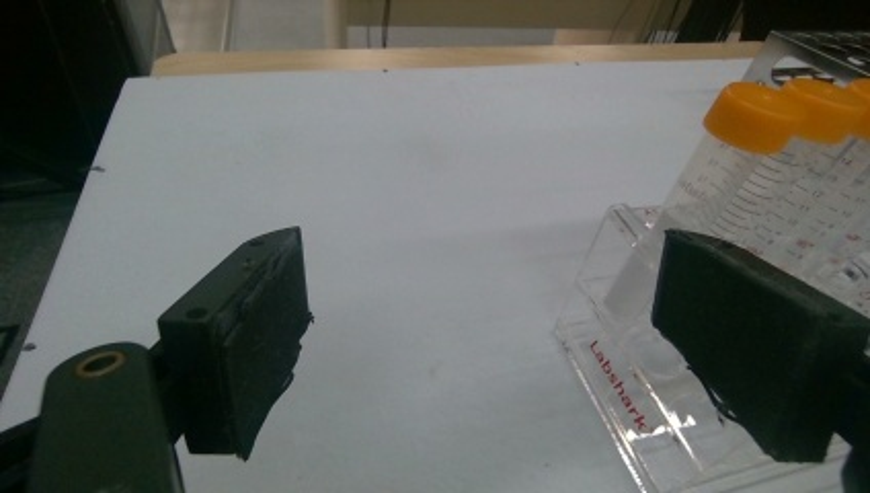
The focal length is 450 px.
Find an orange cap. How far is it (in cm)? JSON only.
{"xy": [754, 118], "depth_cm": 11.3}
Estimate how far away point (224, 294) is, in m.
0.070
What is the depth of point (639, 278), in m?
0.154
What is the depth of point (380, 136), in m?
0.313
